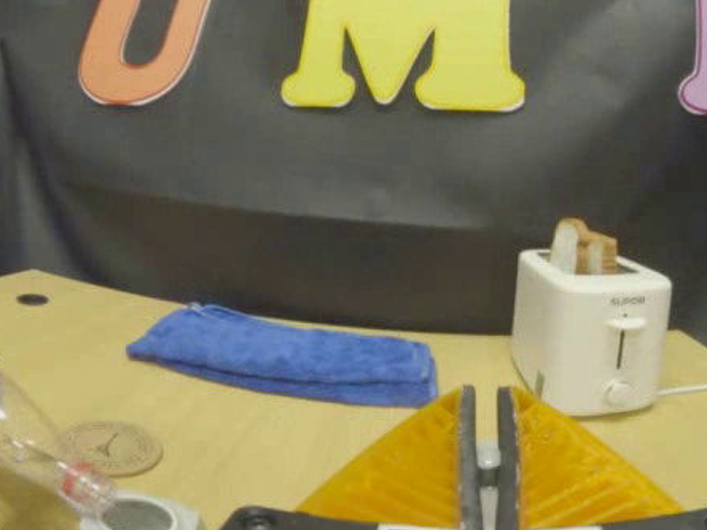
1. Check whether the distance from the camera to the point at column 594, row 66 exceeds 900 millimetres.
Nope.
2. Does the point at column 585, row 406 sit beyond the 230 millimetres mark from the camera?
Yep.
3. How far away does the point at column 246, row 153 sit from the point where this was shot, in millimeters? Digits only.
806
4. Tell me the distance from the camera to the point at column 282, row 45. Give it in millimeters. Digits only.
761
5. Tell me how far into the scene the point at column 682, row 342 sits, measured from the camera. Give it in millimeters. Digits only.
690
